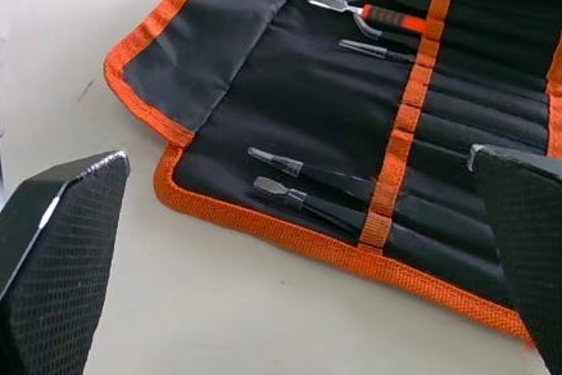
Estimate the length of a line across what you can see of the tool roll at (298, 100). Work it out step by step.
Actual size ~ 19.5 cm
Edge pixels: (106, 58), (537, 153)
Apparent size = sqrt((537 - 106)**2 + (153 - 58)**2) = 441 px
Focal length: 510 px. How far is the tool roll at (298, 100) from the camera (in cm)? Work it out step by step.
Distance from the camera = focal length * actual size / apparent size = 510 * 19.5 / 441 = 22.6 cm
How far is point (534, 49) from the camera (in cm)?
26.1
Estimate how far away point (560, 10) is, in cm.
26.2
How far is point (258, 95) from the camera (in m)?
0.241
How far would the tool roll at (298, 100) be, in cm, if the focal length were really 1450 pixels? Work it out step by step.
Distance from the camera = focal length * actual size / apparent size = 1450 * 19.5 / 441 = 64.1 cm
